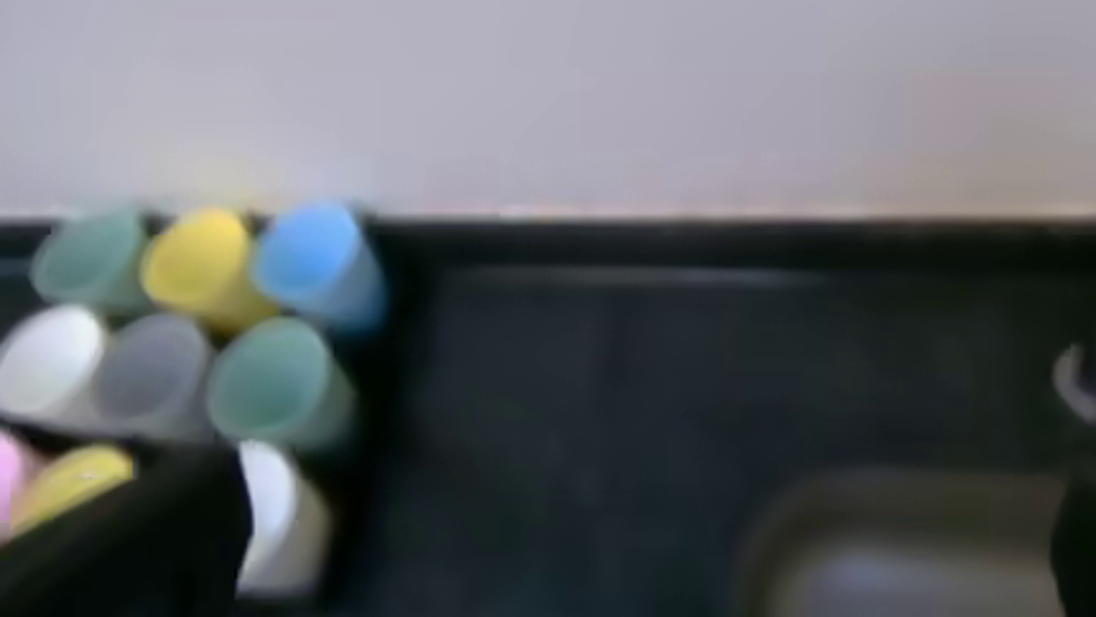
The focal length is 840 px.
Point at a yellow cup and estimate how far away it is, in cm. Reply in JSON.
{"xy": [194, 263], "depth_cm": 58.0}
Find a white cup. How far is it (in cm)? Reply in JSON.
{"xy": [291, 523], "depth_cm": 45.9}
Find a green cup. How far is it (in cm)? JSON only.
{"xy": [281, 396], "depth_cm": 51.9}
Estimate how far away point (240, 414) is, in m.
0.51
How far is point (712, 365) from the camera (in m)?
0.56
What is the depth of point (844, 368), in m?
0.54
